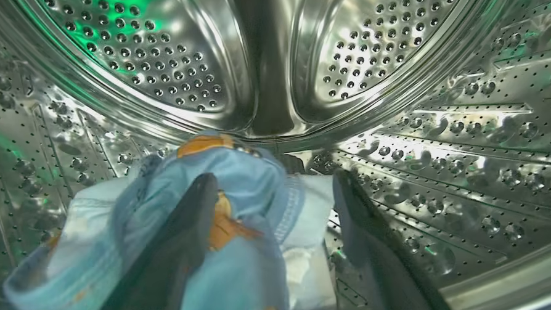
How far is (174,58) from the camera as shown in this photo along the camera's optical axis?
0.319m

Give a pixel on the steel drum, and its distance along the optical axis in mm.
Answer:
[382,5], 287 mm

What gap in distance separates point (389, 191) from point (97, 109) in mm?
313

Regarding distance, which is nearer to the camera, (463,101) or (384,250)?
(384,250)

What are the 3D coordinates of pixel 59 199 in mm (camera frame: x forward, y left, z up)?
(243, 169, -35)

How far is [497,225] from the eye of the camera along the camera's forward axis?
0.229 metres

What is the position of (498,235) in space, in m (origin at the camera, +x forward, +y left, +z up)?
(0.226, -0.166, -0.060)

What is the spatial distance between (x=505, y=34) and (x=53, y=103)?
42.7 cm

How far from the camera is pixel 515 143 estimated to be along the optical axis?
23.8 cm

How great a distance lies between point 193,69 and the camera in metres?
0.328

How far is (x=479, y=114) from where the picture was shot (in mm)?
272

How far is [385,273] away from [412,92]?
12.10 inches

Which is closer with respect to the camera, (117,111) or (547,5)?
(547,5)

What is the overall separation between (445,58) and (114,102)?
1.180 feet

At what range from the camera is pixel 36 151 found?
25.2 centimetres

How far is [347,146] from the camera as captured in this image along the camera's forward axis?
370mm

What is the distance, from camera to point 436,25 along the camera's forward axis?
0.297 m
